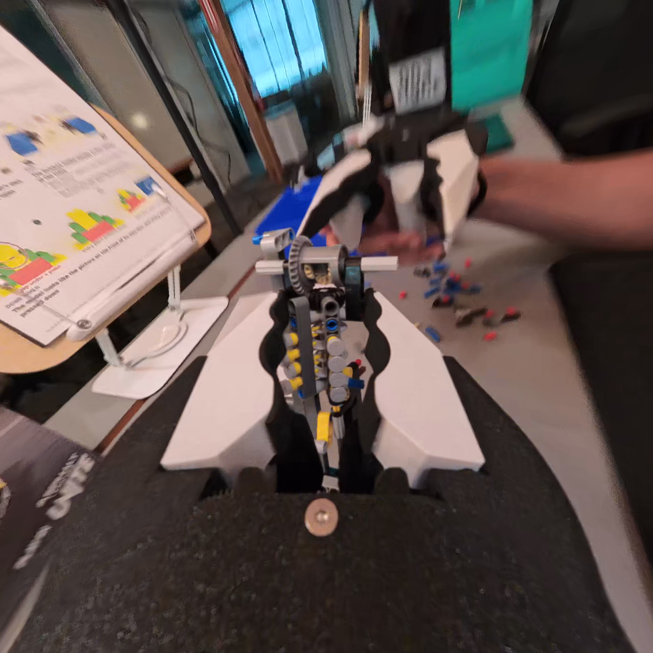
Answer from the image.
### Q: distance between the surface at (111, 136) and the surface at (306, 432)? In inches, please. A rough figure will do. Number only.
20

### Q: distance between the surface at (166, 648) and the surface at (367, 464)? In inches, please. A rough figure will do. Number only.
5

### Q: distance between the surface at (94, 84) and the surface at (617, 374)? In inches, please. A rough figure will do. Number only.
202

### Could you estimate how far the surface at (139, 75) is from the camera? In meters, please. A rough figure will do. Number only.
3.70

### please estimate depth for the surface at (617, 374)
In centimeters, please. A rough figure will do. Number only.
21

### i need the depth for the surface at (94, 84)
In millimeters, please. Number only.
3234

